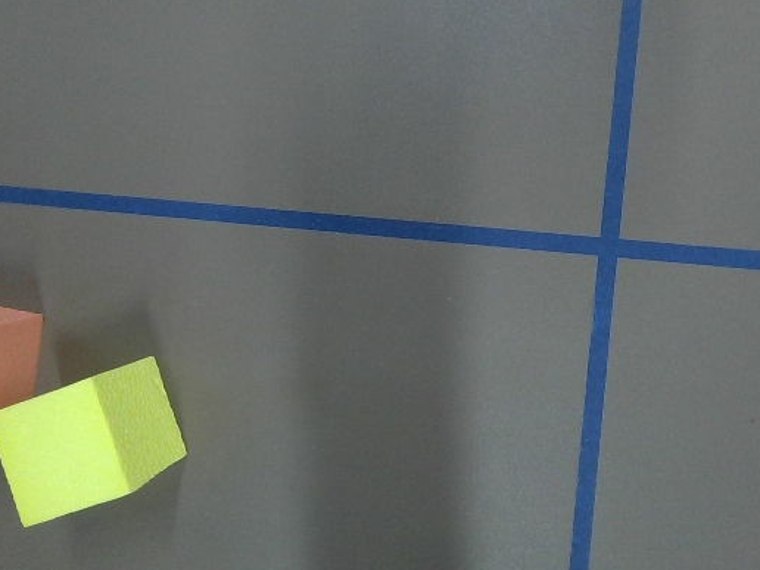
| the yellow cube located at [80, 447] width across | 59 mm |
